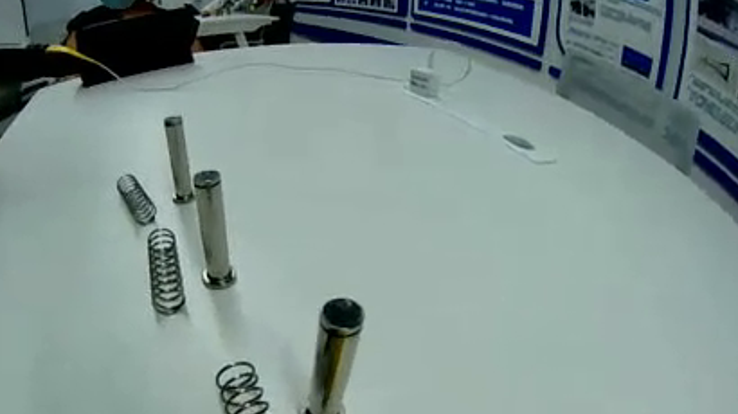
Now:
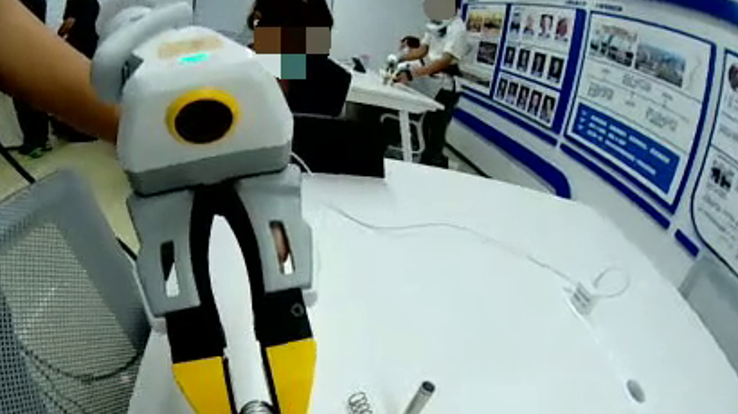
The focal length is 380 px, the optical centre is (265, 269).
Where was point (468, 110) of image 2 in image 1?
[313, 23]
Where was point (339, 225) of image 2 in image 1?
[138, 97]
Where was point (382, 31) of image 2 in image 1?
out of view
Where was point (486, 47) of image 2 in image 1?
out of view
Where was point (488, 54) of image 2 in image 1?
out of view
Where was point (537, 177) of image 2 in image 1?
hidden
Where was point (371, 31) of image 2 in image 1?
out of view
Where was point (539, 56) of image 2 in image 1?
out of view
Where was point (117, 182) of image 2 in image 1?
out of view
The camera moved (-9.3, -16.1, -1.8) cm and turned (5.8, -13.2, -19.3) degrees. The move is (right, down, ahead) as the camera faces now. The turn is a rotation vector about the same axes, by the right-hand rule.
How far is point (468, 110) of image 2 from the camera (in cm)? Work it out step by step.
Same point in image 1: (313, 23)
Lens distortion: too large to triangulate
Depth by eye: about 356.8 cm
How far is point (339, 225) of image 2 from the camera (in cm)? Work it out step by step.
Same point in image 1: (138, 97)
Lens distortion: too large to triangulate
Depth by eye: about 54.8 cm
